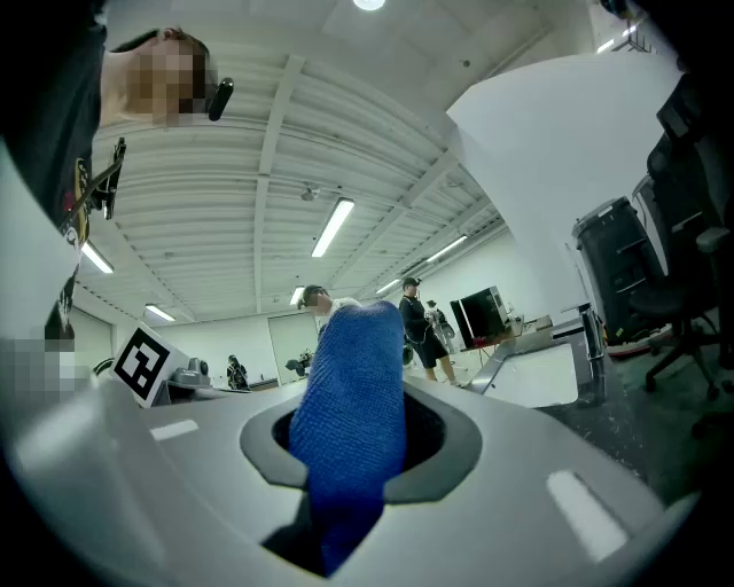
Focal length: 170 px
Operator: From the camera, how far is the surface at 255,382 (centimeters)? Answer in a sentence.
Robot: The camera sees the surface at 255,382 at a depth of 425.1cm.
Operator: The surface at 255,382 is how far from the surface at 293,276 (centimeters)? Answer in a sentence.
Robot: Measured in 3D, the distance from the surface at 293,276 to the surface at 255,382 is 340.6cm.
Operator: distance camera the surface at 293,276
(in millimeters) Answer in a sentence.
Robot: From the viewpoint of this photo, the surface at 293,276 is 3931mm away.
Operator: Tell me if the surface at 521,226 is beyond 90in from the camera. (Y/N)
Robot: N.
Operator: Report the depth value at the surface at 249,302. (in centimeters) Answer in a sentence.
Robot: The camera is separated from the surface at 249,302 by 426.5cm.
